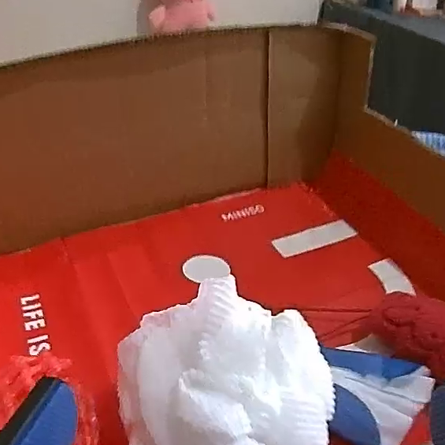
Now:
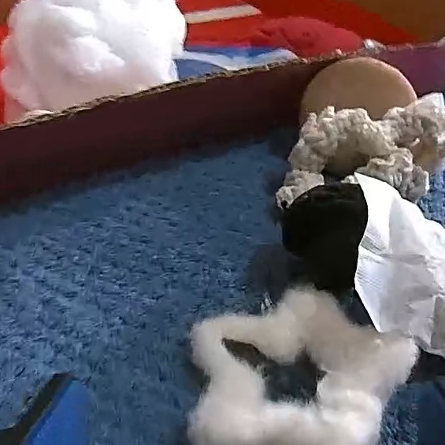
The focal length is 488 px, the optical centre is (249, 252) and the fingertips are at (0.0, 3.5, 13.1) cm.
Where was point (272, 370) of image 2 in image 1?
out of view
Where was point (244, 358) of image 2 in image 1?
out of view
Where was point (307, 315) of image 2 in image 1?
out of view
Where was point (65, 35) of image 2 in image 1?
[219, 442]
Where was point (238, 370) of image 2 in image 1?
out of view
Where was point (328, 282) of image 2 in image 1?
out of view
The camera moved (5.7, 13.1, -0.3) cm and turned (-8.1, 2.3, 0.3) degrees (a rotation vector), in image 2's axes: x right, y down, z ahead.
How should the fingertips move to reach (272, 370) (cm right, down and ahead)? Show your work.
Match in image 1: out of view, so can't triangulate
Depth ≈ 13.7 cm
Right of the camera = (x - centre x) · depth / focal length = (272 - 249) · 13.7 / 488 = 0.6 cm
Down from the camera = (y - centre y) · depth / focal length = (370 - 252) · 13.7 / 488 = 3.3 cm
Offset = (right, down, depth) - fingertips = (0.6, 3.3, 13.7) - (0.0, 3.5, 13.1) = (0.6, -0.2, 0.6) cm
Would the fingertips close on that exact spot? maybe
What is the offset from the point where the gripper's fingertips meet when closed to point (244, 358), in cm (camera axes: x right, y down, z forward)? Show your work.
Match in image 1: out of view, so can't triangulate
Depth ≈ 13.7 cm
Right of the camera = (x - centre x) · depth / focal length = (244 - 249) · 13.7 / 488 = -0.1 cm
Down from the camera = (y - centre y) · depth / focal length = (358 - 252) · 13.7 / 488 = 3.0 cm
Offset = (right, down, depth) - fingertips = (-0.1, 3.0, 13.7) - (0.0, 3.5, 13.1) = (-0.1, -0.5, 0.6) cm
Would the fingertips close on that exact spot? maybe
